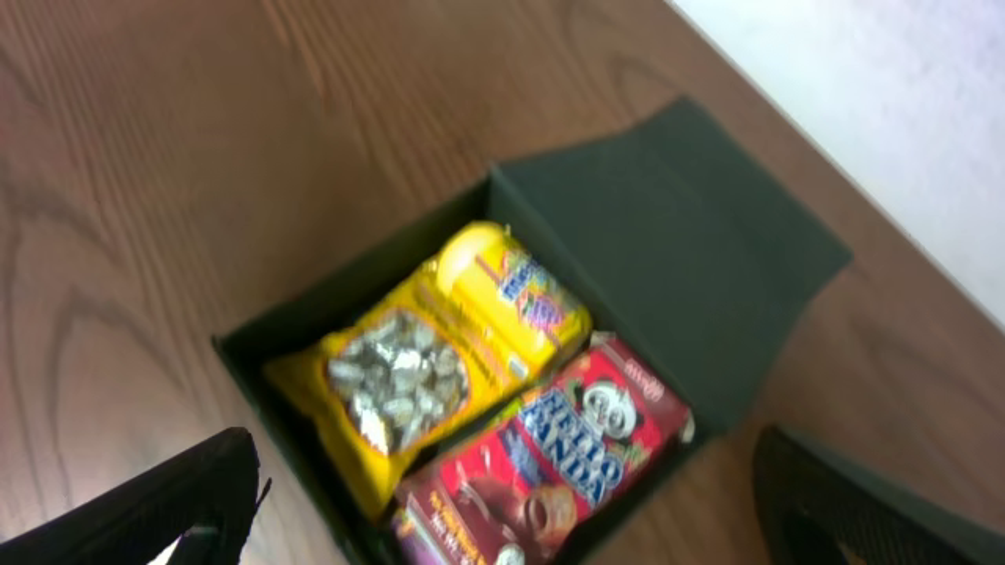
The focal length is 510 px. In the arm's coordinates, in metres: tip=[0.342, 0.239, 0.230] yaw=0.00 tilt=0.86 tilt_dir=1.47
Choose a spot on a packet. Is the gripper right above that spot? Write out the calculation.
Packet: at (497, 503)
Spot straight below the gripper: (459, 493)
Gap right in the picture ≈ 0.017 m
Gap up in the picture ≈ -0.004 m
Picture right, in the arm's axes = (cos(yaw), sin(yaw)) = (cos(0.00), sin(0.00)) = (1.000, 0.000)
Picture up, in the arm's axes = (-sin(yaw), cos(yaw)) = (0.000, 1.000)
Move = gap right × picture right + gap up × picture up = 0.017 × (1.000, 0.000) + (-0.004) × (0.000, 1.000) = (0.017, -0.004) m
New position = tip + move = (0.342, 0.239) + (0.017, -0.004) = (0.359, 0.235) m
Length of the move = √(0.017² + (-0.004)²) = 0.017 m
Lined up (within 0.02 m)? 0.017 < 0.02, so yes
